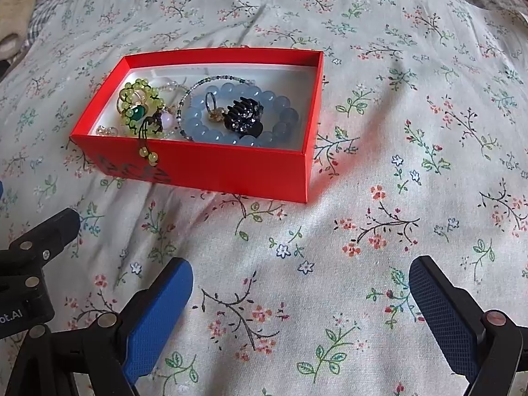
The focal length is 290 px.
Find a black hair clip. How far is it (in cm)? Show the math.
Location: (242, 117)
Opposite edges: (243, 97), (243, 136)
Size in pixels = 136 - 97 = 39 px
Real size ≈ 2.4 cm
Distance = focal length × real size / size in pixels = 290 × 2.4 / 39 = 17.8 cm
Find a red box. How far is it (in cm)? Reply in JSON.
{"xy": [273, 173], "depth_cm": 16.2}
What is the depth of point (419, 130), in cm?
22.3
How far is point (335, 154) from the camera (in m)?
0.215
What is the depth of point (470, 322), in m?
0.065
